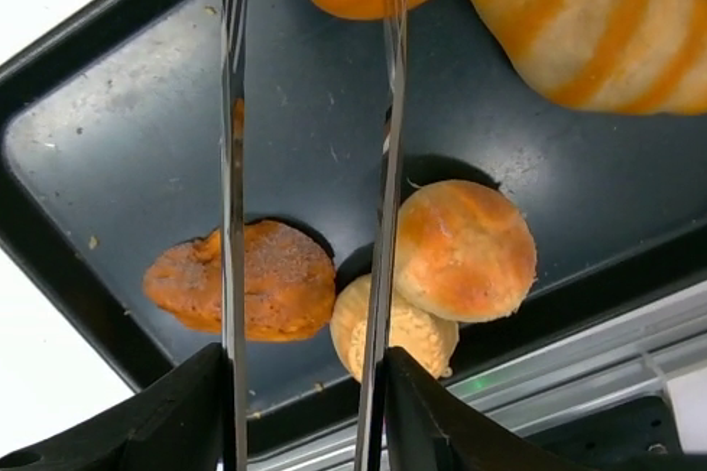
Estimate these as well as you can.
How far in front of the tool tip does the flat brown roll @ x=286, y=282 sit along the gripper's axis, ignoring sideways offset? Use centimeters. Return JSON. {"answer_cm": 8.9}
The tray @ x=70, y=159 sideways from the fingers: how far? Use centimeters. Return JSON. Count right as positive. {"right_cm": -11.7}
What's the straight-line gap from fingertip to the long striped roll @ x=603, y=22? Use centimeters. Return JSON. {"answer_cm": 16.4}
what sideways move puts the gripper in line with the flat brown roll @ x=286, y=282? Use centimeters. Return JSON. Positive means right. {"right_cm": -1.3}
